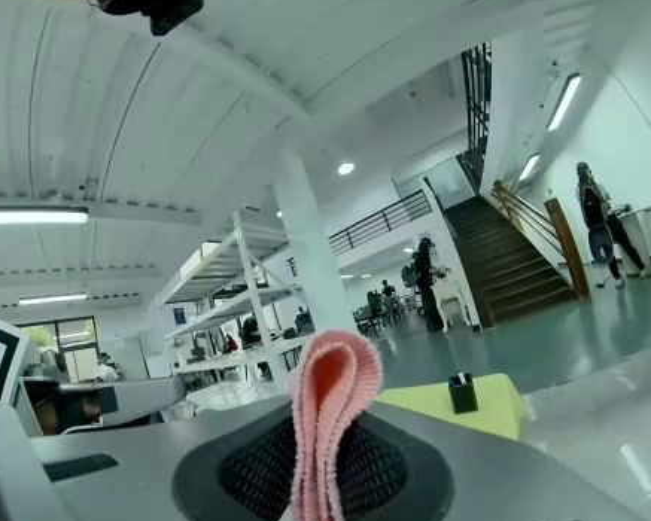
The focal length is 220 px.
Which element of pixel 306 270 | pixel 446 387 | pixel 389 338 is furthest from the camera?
pixel 389 338

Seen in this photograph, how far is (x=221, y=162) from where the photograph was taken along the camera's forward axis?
219.5 centimetres

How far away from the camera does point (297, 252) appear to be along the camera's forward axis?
1.788 metres

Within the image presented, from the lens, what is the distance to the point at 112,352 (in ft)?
12.193

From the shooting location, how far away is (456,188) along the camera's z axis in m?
6.022

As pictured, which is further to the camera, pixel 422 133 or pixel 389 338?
pixel 422 133

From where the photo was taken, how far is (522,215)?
10.990 ft

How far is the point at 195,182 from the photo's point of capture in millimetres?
2307

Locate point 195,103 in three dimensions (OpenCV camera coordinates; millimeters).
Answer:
(-998, -1263, 1468)

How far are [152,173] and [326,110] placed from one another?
5.880 ft

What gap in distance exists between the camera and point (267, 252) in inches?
83.25

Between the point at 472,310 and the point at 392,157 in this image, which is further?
the point at 392,157

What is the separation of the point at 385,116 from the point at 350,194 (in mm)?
2780

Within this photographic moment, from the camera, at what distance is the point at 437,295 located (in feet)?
11.303

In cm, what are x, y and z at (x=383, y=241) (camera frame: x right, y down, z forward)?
(181.1, -59.7, 698.7)

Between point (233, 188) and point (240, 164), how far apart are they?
294 millimetres

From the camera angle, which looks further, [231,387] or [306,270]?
[231,387]

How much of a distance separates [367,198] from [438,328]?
16.824 ft

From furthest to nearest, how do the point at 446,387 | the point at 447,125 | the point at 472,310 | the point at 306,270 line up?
the point at 447,125 → the point at 472,310 → the point at 306,270 → the point at 446,387

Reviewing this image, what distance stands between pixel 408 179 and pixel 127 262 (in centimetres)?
741.0

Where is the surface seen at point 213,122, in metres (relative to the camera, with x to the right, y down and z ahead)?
(-0.949, -1.214, 1.709)

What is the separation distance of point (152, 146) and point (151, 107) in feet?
1.354

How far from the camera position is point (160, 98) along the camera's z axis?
1.291 m
